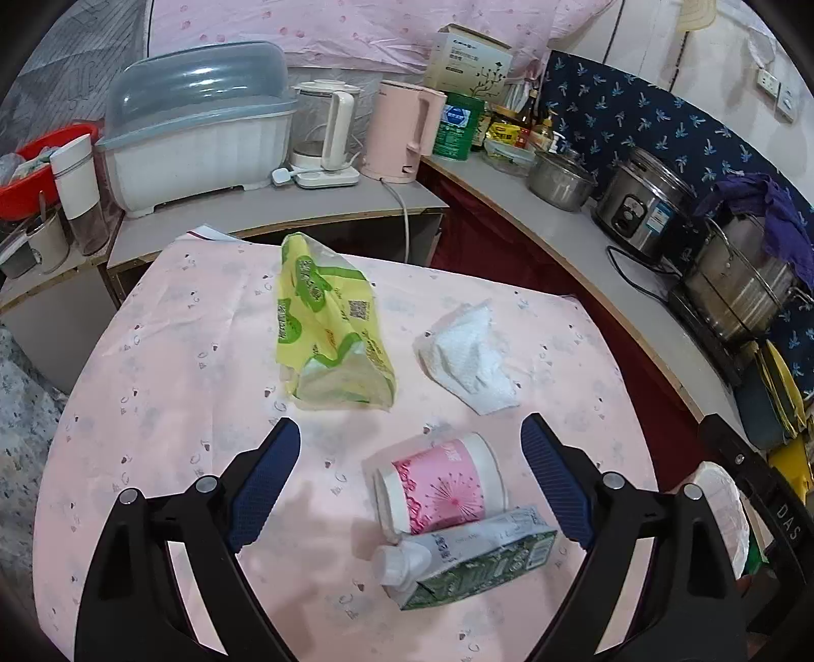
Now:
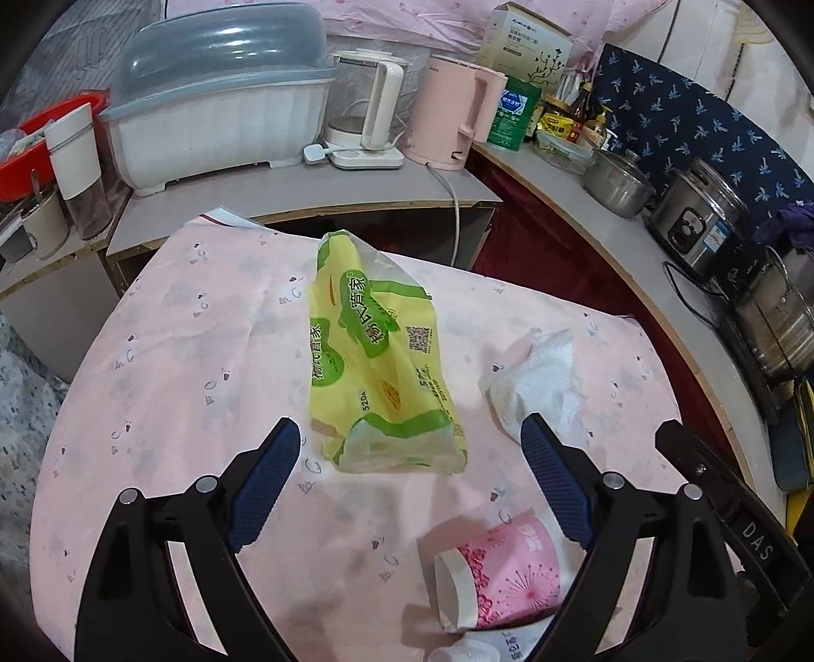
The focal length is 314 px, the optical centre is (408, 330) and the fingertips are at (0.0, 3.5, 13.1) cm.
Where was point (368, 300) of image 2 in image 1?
[313, 274]
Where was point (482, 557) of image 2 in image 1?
[408, 464]
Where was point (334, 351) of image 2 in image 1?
[294, 318]
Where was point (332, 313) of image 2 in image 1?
[292, 292]
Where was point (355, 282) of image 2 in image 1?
[304, 263]
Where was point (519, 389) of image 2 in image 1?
[439, 342]
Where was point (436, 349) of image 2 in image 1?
[374, 318]
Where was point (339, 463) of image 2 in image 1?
[297, 396]
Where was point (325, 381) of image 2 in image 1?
[288, 340]
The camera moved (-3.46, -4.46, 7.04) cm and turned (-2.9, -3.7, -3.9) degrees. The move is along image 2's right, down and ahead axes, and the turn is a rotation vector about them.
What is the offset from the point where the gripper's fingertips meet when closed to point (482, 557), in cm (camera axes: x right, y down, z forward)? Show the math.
In image 1: (408, 464)
Lens distortion: too large to triangulate
Depth by eye: about 14.0 cm
Right of the camera: about 4.2 cm
Down from the camera: about 12.9 cm
Offset = (right, down, depth) - fingertips = (4.2, 12.9, 14.0) - (0.0, 3.5, 13.1) = (4.2, 9.4, 0.9) cm
If I closed now, would that point be between the fingertips? no
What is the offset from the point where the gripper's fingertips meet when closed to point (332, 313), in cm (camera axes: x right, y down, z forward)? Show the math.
In image 1: (292, 292)
Lens distortion: too large to triangulate
Depth by eye: about 18.4 cm
Right of the camera = (x - centre x) * depth / focal length = (332 - 408) * 18.4 / 314 = -4.5 cm
Down from the camera = (y - centre y) * depth / focal length = (313 - 330) * 18.4 / 314 = -1.0 cm
Offset = (right, down, depth) - fingertips = (-4.5, -1.0, 18.4) - (0.0, 3.5, 13.1) = (-4.5, -4.5, 5.3) cm
If I closed now, would that point be between the fingertips? no
